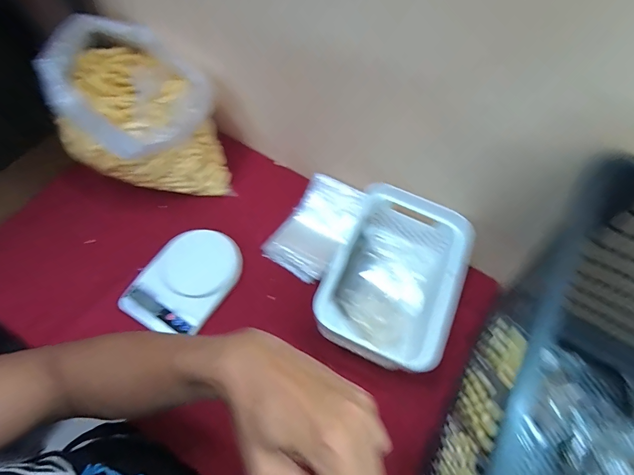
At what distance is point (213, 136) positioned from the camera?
62.9cm

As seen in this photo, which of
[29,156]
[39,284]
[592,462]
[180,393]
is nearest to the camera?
[180,393]

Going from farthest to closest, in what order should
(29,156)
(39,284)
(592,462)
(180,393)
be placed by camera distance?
(29,156) > (39,284) > (592,462) > (180,393)

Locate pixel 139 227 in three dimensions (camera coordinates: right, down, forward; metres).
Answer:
(-0.317, -0.018, 0.624)

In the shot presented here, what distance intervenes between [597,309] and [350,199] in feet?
1.294

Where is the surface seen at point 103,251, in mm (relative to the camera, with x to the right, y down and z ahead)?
(-372, 24, 609)

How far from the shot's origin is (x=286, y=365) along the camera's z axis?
230mm

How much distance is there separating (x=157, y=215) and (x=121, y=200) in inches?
2.45

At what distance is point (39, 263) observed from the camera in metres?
0.603

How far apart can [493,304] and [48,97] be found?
0.735 metres

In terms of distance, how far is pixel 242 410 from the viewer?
0.688ft

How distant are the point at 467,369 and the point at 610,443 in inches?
7.61

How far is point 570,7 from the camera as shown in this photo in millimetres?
613

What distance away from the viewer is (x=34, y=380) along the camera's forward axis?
0.928ft

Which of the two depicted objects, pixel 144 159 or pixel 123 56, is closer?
pixel 144 159

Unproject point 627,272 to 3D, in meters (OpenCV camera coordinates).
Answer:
(0.383, 0.043, 0.431)

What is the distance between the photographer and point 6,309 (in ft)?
1.979

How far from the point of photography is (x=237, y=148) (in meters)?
0.669

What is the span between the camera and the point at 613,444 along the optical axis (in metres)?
0.471

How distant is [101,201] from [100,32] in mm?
272

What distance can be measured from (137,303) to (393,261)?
426 millimetres

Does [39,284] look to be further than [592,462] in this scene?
Yes

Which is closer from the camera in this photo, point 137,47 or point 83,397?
point 83,397
